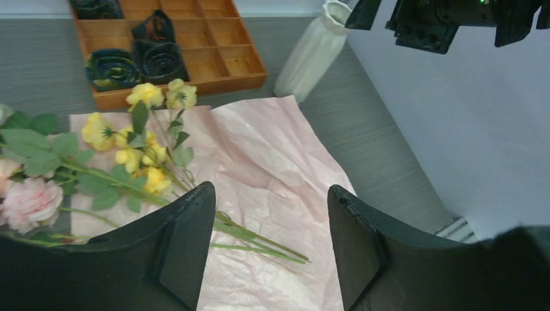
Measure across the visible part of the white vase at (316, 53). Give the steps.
True size: about 7.8 cm
Opposite edges: (298, 41), (331, 63)
Size in the image = sqrt((331 - 298)^2 + (63 - 41)^2) = 40 px
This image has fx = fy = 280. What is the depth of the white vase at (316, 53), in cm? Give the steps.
Distance from the camera = focal length * true size / size in the image = 280 * 7.8 / 40 = 54.6 cm
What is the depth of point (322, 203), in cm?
56.0
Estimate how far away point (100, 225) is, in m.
0.437
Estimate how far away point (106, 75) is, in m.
0.497
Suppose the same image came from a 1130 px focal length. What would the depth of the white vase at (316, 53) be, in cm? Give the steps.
Distance from the camera = focal length * true size / size in the image = 1130 * 7.8 / 40 = 220.3 cm
